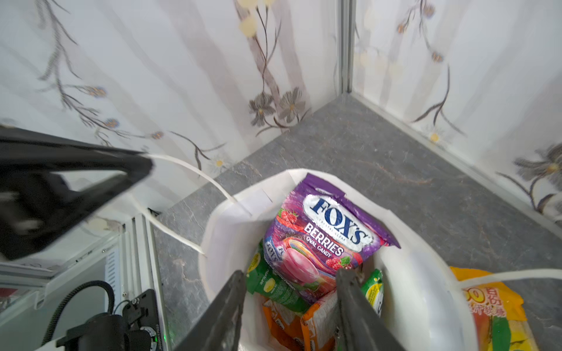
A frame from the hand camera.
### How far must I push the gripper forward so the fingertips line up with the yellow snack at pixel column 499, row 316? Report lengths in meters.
0.094 meters

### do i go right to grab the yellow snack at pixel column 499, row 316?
yes

